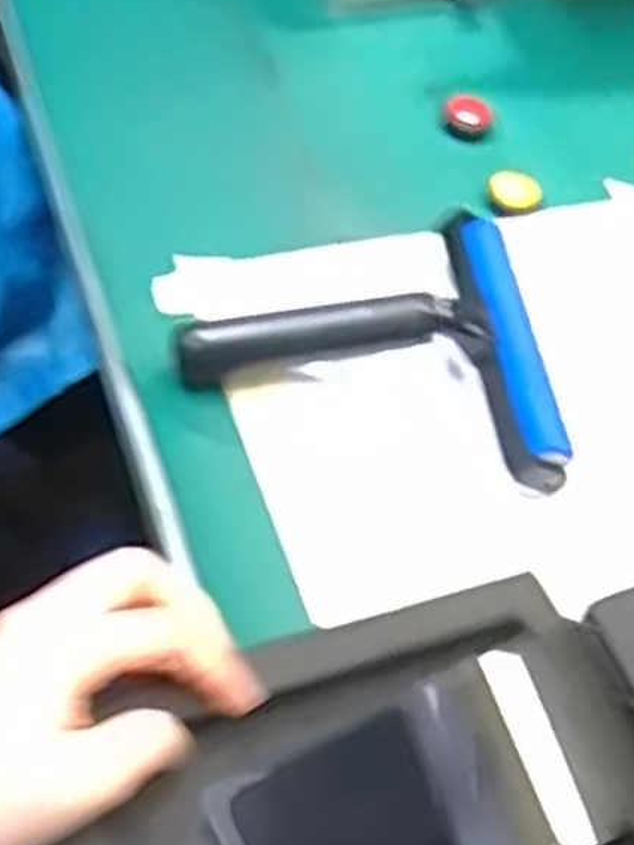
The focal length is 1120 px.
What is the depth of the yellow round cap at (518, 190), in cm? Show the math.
Opposite edges: (487, 193), (543, 193)
Real size ≈ 3.2 cm
Size in pixels = 543 − 487 = 56 px
Depth = focal length × real size / size in pixels = 1120 × 3.2 / 56 = 64.0 cm
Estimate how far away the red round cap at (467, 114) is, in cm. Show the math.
Opposite edges: (442, 114), (493, 114)
Real size ≈ 3.1 cm
Size in pixels = 493 − 442 = 51 px
Depth = focal length × real size / size in pixels = 1120 × 3.1 / 51 = 68.1 cm
